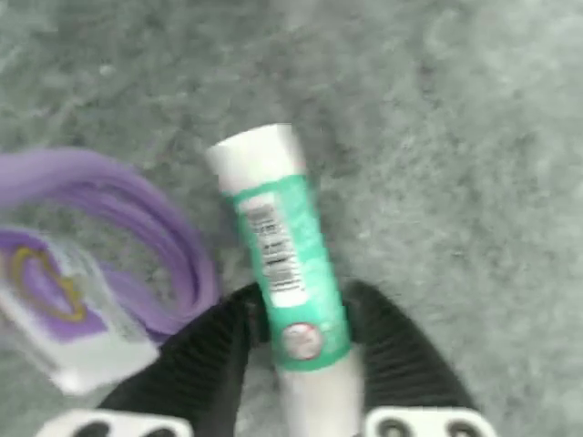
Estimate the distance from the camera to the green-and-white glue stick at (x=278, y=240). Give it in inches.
4.1
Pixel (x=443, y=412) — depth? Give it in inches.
3.0
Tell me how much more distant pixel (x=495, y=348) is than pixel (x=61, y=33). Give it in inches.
0.9
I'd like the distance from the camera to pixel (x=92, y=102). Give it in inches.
4.2
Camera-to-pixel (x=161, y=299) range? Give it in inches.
4.5
